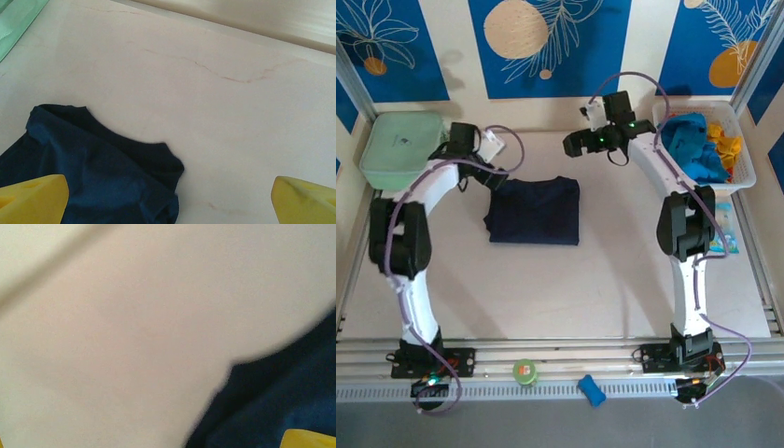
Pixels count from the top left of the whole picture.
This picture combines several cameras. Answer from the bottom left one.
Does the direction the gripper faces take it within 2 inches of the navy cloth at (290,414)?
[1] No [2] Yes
1
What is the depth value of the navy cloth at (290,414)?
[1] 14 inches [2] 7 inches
2
